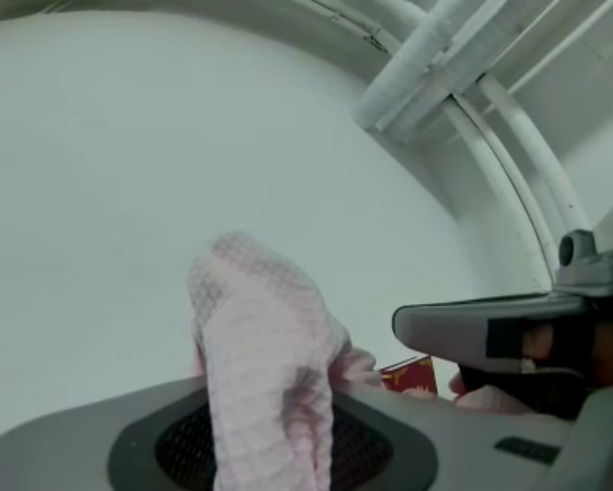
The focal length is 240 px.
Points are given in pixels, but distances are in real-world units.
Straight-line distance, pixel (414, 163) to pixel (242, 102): 885 millimetres.
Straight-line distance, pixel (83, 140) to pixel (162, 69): 398 millimetres.
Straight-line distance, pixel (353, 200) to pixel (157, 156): 553 millimetres.
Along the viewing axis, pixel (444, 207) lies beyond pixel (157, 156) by 665 millimetres.
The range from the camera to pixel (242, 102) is 683 millimetres.
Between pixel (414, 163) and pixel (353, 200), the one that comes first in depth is pixel (353, 200).
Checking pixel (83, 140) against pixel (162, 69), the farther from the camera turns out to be pixel (162, 69).
